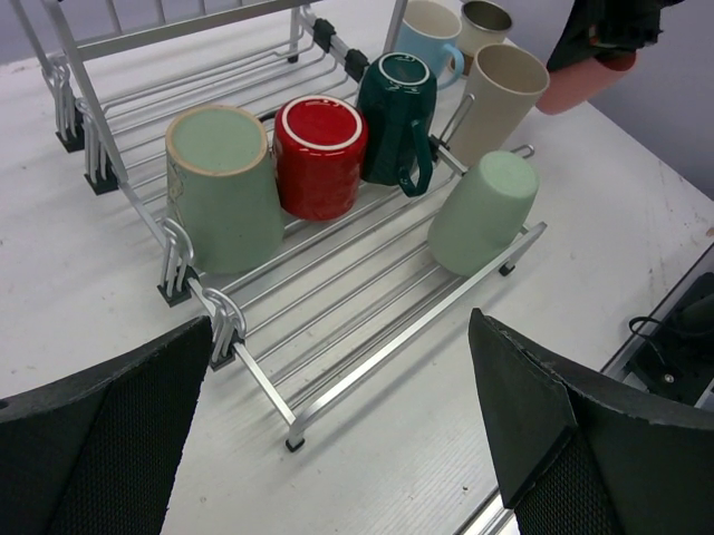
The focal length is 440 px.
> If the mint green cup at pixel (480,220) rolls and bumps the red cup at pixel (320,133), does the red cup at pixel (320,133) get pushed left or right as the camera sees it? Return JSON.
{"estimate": "left"}
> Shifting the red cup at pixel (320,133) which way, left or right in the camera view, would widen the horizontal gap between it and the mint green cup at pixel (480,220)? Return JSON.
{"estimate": "left"}
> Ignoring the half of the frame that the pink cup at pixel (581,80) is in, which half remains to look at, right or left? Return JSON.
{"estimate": "left"}
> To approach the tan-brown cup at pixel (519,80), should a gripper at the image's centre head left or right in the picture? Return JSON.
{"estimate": "right"}
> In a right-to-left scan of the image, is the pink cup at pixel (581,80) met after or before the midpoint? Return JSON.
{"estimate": "before"}
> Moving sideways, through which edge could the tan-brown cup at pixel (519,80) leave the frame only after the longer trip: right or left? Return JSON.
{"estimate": "left"}
